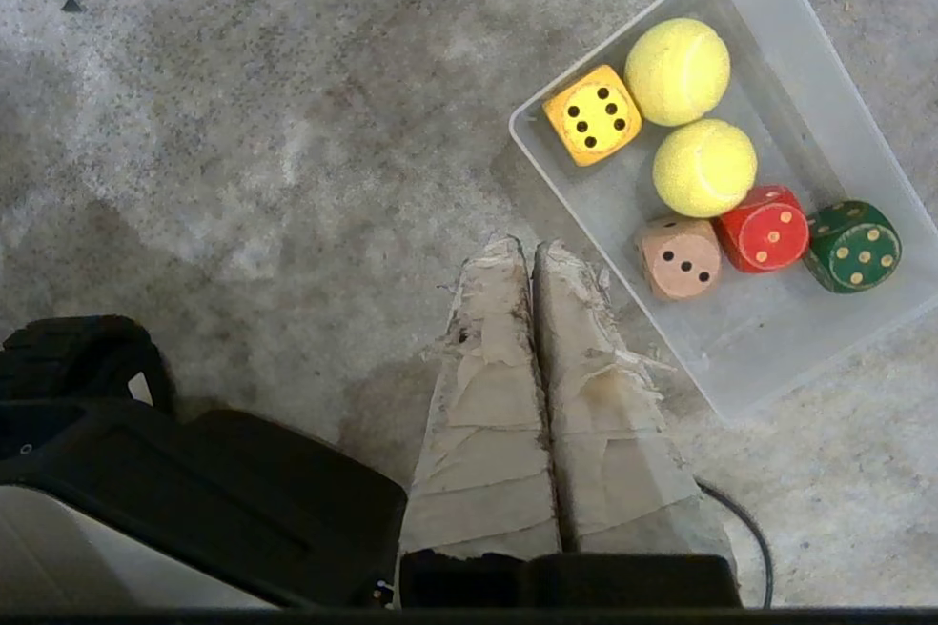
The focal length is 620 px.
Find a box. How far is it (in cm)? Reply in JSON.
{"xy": [766, 331], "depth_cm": 47.2}
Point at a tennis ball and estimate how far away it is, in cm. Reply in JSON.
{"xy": [678, 64], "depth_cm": 35.8}
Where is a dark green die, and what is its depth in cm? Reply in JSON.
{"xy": [851, 256], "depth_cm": 40.5}
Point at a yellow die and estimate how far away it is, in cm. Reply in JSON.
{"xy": [593, 111], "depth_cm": 38.0}
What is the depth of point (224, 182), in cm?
46.4
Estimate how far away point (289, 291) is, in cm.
49.0
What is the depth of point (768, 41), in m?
0.39
